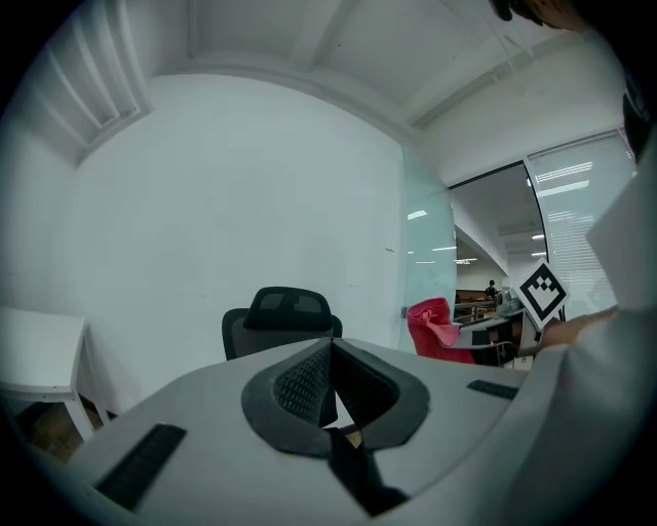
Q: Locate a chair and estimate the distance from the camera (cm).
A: (280, 323), 57.1 cm
